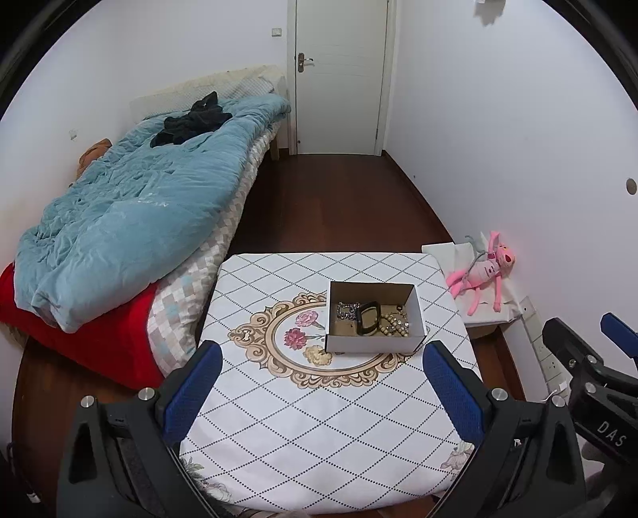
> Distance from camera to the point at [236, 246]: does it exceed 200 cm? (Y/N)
N
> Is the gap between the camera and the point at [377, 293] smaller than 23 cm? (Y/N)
N
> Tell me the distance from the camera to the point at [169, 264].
Looks like 48.2 cm.
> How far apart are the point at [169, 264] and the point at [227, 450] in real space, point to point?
Estimated: 40.5 cm.
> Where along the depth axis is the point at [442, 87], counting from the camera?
It's 102.4 cm away.
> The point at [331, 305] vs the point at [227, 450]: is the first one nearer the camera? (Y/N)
N
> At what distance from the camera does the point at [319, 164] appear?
205.7 cm from the camera.
